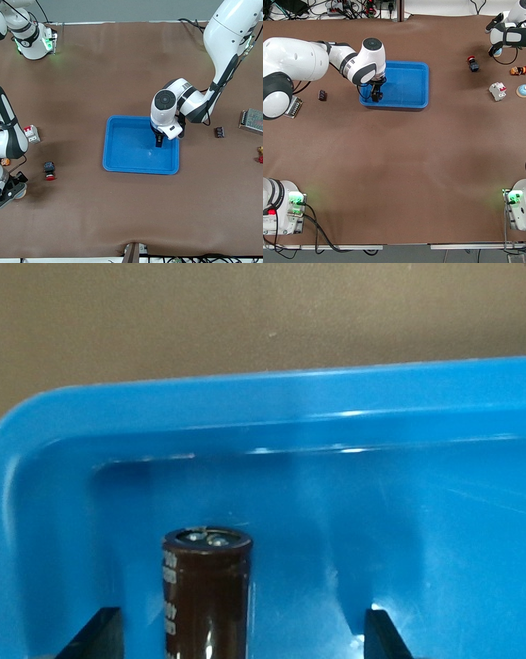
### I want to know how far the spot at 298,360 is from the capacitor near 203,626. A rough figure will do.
They're about 9 cm apart.

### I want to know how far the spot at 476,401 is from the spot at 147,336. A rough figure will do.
They're about 11 cm apart.

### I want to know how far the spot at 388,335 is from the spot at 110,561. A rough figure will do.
They're about 13 cm apart.

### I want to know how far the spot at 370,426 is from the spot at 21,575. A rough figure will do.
They're about 12 cm apart.

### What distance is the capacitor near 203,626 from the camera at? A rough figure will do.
I'd estimate 13 cm.

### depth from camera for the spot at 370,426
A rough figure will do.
About 13 cm.

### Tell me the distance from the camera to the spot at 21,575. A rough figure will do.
Its depth is about 13 cm.

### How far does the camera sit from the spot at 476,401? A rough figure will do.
11 cm, roughly.

